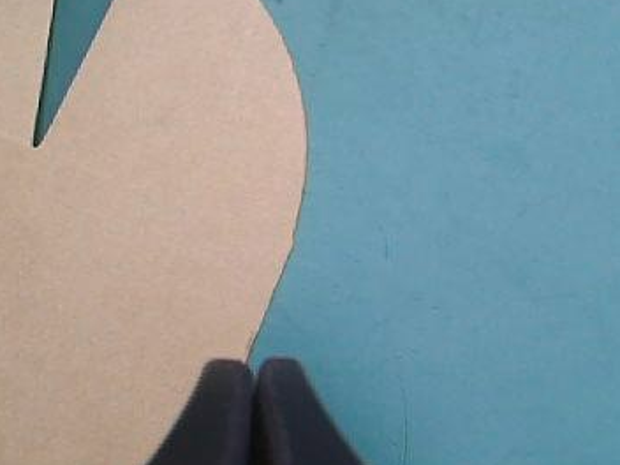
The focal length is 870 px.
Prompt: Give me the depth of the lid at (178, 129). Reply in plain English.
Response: I'd estimate 31.2 cm.

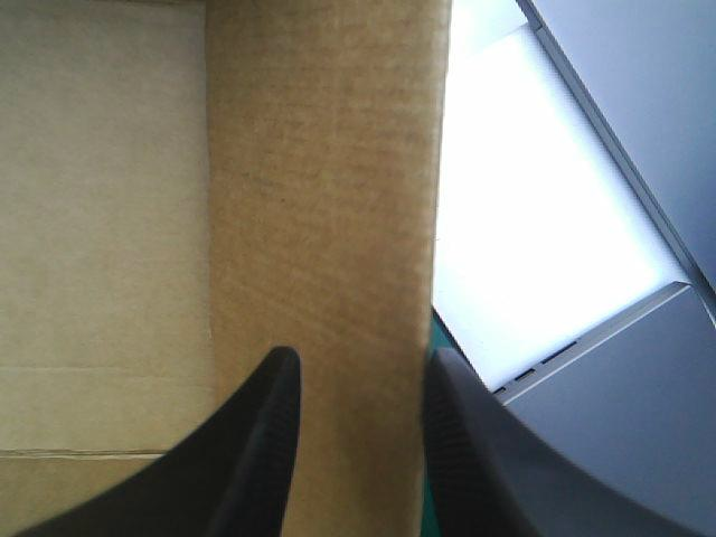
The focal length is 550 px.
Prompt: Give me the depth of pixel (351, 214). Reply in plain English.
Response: I'd estimate 13.6 cm.

